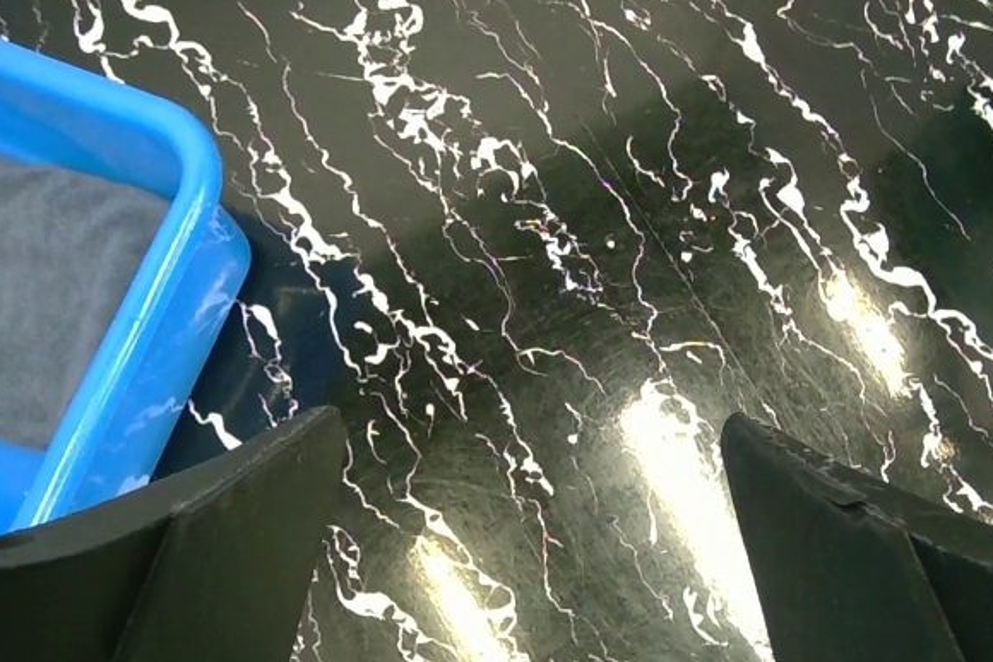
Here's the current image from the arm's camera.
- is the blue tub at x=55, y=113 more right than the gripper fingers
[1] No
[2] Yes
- 1
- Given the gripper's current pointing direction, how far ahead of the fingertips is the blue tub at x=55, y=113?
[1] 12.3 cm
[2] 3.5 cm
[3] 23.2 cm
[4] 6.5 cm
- 3
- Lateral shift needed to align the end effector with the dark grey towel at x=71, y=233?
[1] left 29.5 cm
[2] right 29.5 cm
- 1
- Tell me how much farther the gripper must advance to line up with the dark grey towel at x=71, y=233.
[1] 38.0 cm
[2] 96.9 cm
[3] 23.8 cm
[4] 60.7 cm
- 3
